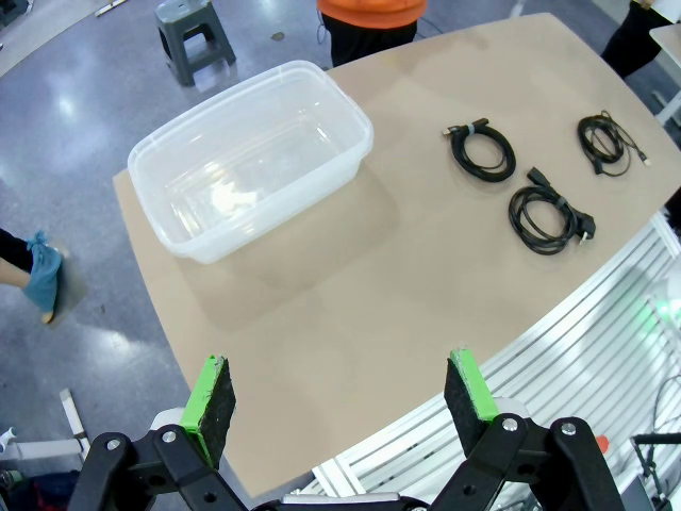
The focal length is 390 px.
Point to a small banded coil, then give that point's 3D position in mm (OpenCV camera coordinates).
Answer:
(483,148), at (260, -208, 646)

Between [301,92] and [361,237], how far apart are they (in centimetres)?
26.6

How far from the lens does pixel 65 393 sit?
129.9 centimetres

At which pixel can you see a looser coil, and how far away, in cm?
(607, 141), 67.1 cm

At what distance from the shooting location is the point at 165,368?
1.397 meters

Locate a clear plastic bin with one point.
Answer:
[255,161]

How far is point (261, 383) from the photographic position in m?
0.514

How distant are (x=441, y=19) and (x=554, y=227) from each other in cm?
202.8

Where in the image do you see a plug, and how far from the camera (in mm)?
(546, 219), 603 mm

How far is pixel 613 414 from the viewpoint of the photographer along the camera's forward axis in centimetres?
62.8

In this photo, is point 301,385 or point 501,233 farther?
point 501,233

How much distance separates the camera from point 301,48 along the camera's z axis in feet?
6.294

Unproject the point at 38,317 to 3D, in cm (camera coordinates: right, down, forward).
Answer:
(-143.1, 25.9, 142.9)

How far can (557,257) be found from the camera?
58.0 cm

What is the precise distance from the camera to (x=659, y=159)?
2.190 ft

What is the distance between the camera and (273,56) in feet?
6.239

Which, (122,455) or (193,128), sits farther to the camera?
(193,128)

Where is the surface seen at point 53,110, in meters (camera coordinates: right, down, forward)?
(-1.827, -0.978, 1.842)

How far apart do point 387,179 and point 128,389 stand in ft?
4.475

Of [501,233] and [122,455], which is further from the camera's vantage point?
[501,233]

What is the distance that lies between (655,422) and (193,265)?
1.019 meters
